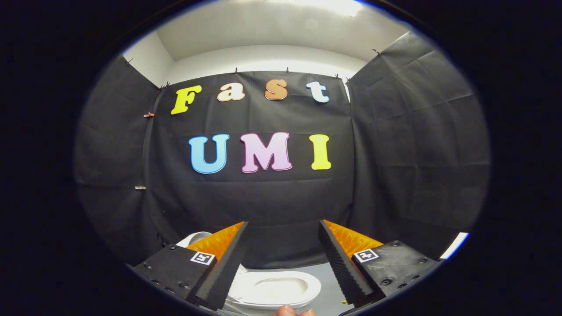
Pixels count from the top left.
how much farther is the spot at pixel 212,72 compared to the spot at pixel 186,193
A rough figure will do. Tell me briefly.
Just about 19 centimeters.

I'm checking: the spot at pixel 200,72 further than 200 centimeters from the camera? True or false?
False.

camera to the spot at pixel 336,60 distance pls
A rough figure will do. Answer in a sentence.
The camera is 139 centimeters from the spot at pixel 336,60.

